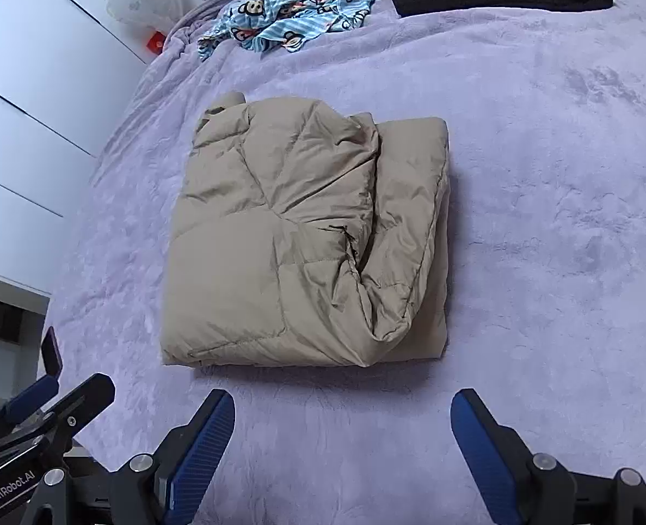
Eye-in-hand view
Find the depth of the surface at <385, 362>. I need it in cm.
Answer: Estimated at 29 cm.
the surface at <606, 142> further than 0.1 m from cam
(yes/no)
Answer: Yes
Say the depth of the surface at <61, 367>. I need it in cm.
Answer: I'd estimate 53 cm.
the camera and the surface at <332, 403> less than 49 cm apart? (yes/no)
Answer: Yes
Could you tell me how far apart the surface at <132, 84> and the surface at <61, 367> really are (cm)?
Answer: Close to 181 cm.
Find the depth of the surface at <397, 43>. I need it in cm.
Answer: About 47 cm.
